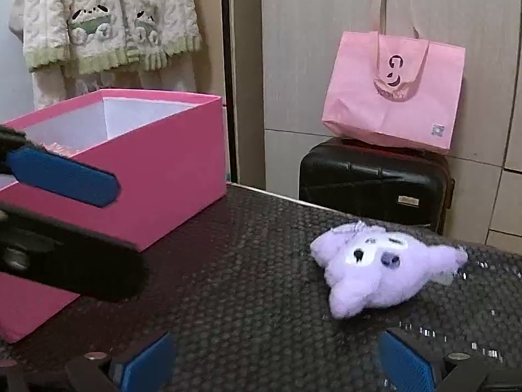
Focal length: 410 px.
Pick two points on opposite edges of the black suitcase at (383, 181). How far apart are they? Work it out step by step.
Physical span: about 36.3 cm
Edge pixels: (300, 164), (452, 196)
Span in pixels = sqrt((452 - 300)^2 + (196 - 164)^2) = 155 px
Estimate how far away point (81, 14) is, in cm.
87.8
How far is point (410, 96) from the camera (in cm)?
85.5
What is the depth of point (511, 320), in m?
0.263
